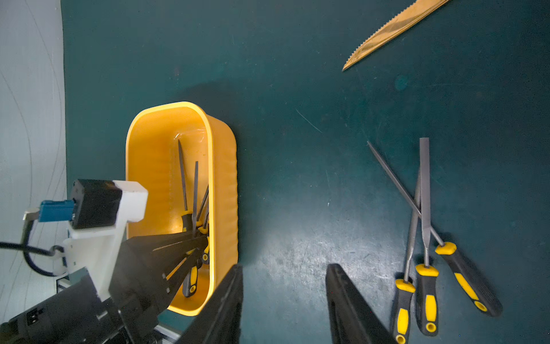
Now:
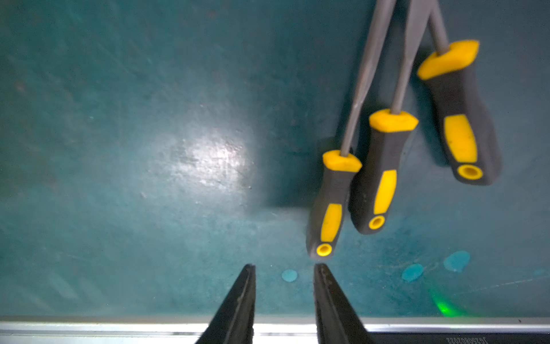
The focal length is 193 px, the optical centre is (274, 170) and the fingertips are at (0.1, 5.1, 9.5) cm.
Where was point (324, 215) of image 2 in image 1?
[398, 315]
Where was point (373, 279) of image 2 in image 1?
out of view
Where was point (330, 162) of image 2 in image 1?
[398, 284]
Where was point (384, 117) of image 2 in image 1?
[422, 268]
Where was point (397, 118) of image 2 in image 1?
[426, 269]
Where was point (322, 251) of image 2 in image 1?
[400, 340]
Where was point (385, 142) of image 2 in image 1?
[424, 280]
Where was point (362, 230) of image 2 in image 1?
[422, 331]
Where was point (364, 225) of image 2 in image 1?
[423, 327]
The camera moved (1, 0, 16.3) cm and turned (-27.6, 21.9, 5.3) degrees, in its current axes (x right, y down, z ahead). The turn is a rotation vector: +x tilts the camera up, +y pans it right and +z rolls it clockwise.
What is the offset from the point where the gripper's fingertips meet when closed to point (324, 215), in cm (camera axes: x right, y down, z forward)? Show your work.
Same point in image 1: (398, 315)
Lens distortion: small, but non-square pixels can throw off triangulation
Depth ~ 10.0 cm
Right of the camera = (x - centre x) * depth / focal length = (324 - 274) * 10.0 / 193 = 2.6 cm
Down from the camera = (y - centre y) * depth / focal length = (215 - 170) * 10.0 / 193 = 2.3 cm
Offset = (right, down, depth) - fingertips = (2.6, 2.3, 10.0) - (0.1, 5.1, 9.5) = (2.5, -2.8, 0.5) cm
Between the fingers? no
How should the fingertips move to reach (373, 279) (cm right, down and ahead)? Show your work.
Same point in image 1: out of view, so can't triangulate
Depth ~ 14.1 cm
Right of the camera ~ 7.2 cm
Down from the camera ~ 7.4 cm
Offset = (right, down, depth) - fingertips = (7.2, 7.4, 14.1) - (0.1, 5.1, 9.5) = (7.1, 2.3, 4.6) cm
Between the fingers? no
